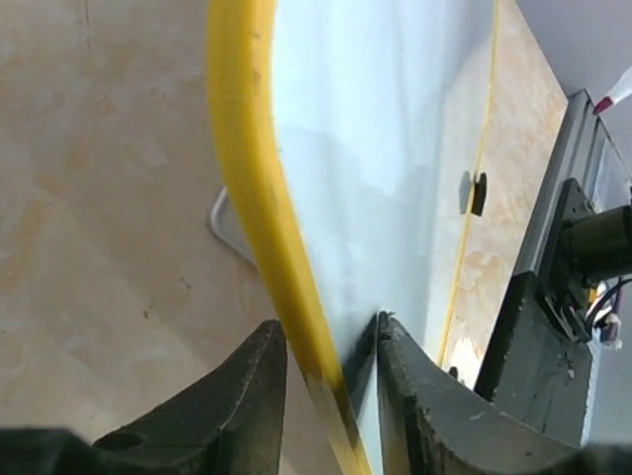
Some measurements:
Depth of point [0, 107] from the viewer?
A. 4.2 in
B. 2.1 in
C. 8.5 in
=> C. 8.5 in
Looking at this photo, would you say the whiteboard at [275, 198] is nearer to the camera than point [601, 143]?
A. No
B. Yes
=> B. Yes
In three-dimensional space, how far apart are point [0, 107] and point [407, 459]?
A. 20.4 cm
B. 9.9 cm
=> A. 20.4 cm
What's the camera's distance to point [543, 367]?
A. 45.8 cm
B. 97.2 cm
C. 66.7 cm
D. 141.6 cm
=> A. 45.8 cm
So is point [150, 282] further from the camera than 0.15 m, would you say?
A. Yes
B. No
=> A. Yes
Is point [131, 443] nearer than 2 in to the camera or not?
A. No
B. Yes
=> A. No
